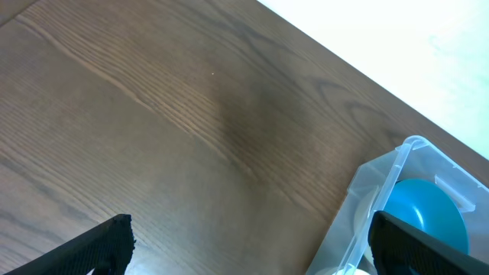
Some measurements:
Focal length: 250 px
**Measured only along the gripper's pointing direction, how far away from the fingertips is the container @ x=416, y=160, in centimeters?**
27.9 cm

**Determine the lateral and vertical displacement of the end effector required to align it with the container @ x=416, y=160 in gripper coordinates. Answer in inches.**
right by 11.1 in and down by 5.5 in

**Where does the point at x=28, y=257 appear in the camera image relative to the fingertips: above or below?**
below

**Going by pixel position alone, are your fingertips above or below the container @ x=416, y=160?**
below

